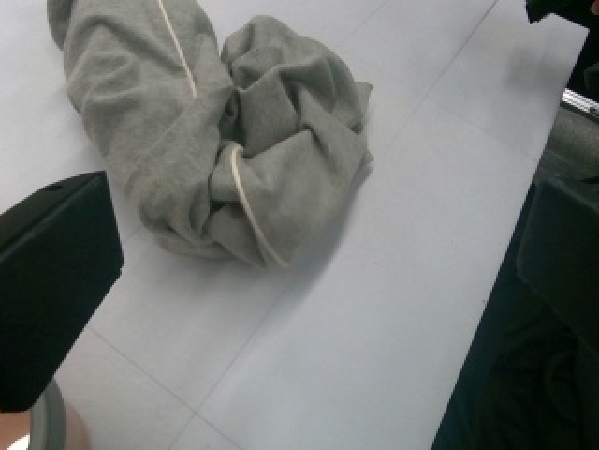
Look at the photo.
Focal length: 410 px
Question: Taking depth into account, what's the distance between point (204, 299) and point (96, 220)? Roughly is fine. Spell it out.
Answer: Fifteen centimetres

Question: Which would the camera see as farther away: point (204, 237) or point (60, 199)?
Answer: Point (204, 237)

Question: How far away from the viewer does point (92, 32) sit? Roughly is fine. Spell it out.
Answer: Twenty-two centimetres

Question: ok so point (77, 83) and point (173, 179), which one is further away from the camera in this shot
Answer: Point (77, 83)

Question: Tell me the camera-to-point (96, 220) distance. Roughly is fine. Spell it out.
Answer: Eight centimetres

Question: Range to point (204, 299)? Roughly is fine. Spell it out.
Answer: Twenty-three centimetres

